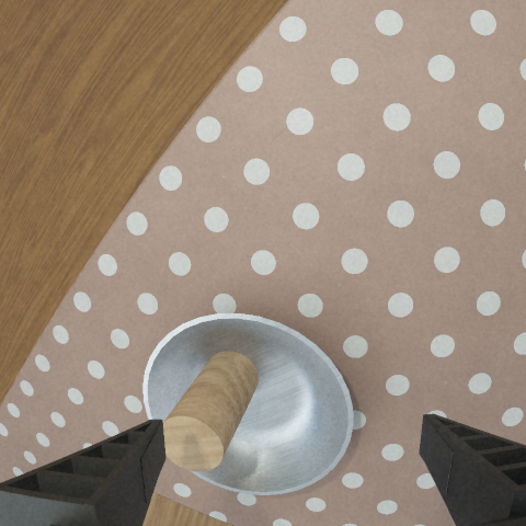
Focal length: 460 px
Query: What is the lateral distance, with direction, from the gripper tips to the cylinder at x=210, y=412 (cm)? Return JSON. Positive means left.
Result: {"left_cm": 3.8}
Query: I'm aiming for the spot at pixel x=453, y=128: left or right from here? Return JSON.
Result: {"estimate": "right"}
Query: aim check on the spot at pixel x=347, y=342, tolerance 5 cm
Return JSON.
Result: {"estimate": true}
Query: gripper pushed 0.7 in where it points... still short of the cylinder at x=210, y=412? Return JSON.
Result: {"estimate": true}
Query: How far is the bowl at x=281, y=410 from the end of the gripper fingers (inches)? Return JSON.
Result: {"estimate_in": 4.4}
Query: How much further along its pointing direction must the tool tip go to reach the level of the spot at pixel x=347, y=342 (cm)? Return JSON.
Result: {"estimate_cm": 9.5}
